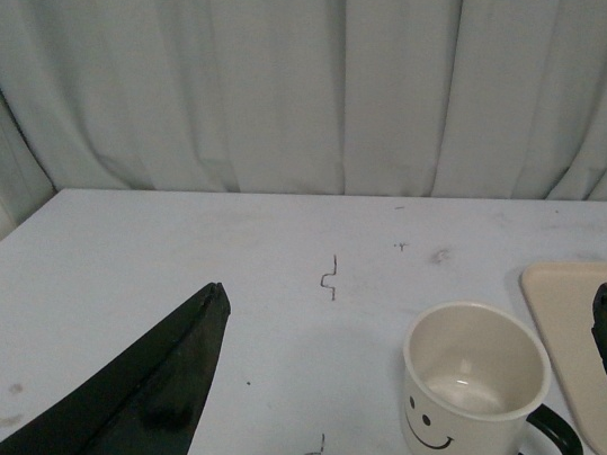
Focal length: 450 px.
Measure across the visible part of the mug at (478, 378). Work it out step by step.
Physical size ~ 9.1 cm
Endpoints: (404, 378), (550, 378)
Apparent size = 550 - 404 = 146 px
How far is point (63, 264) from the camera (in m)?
0.506
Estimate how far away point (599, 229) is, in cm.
57.5
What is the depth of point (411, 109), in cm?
53.1
